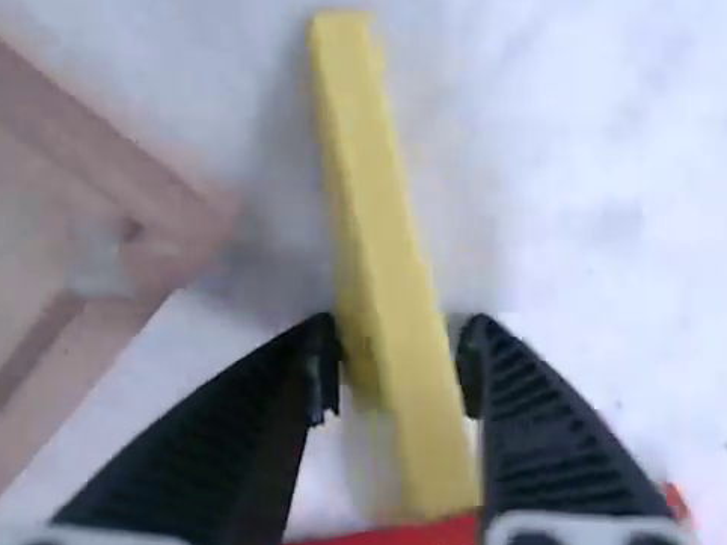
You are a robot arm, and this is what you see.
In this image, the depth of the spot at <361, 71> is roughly 10.7 centimeters.
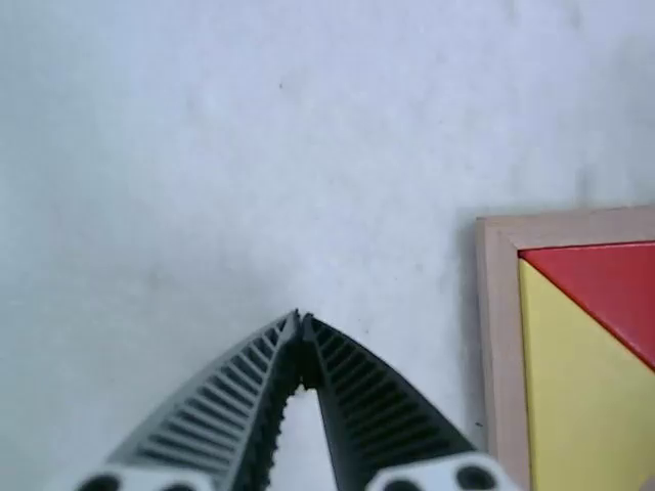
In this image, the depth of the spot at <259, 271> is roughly 13.7 centimeters.
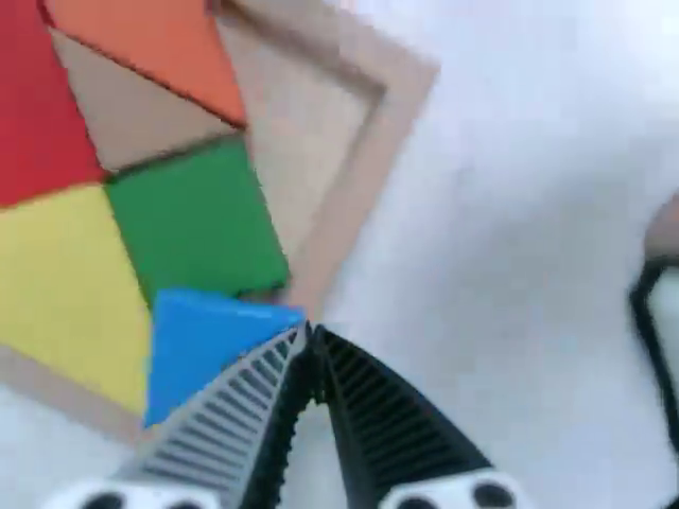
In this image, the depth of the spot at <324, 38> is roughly 11.4 centimeters.
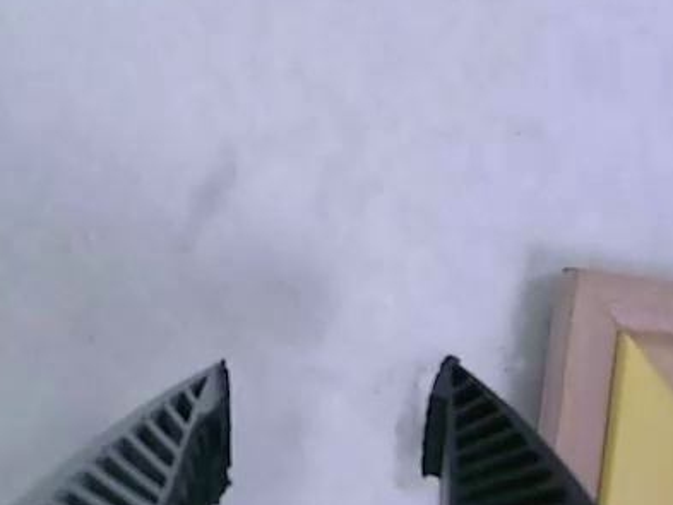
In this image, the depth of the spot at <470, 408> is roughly 12.0 centimeters.
